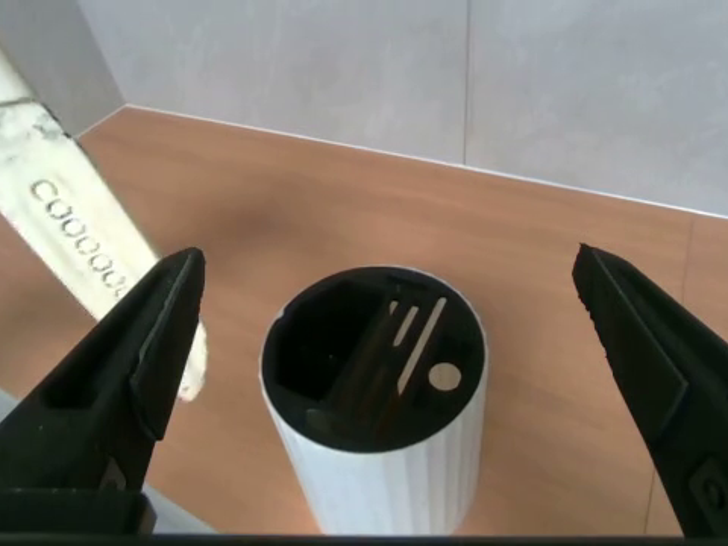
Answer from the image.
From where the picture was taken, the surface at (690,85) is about 22 in away.
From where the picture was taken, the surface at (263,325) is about 24 in away.
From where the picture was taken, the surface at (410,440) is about 10 in away.
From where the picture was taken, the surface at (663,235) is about 25 in away.
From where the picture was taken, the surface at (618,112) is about 25 in away.
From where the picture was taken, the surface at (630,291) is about 4 in away.
